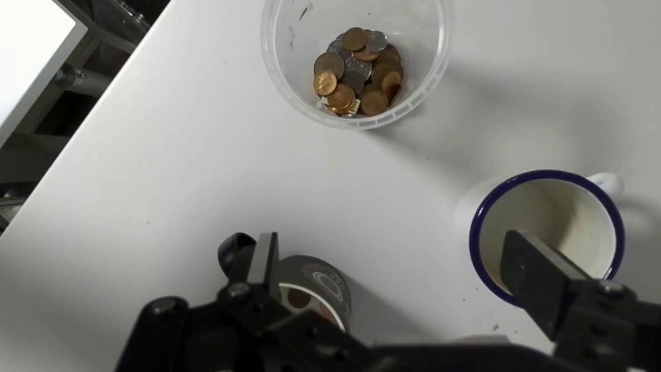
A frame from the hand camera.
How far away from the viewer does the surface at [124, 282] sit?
38 cm

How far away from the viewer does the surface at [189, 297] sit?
38 cm

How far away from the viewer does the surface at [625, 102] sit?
34 cm

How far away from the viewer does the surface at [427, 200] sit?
36 cm

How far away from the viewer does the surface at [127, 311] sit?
38 cm

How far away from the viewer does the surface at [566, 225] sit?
30 cm

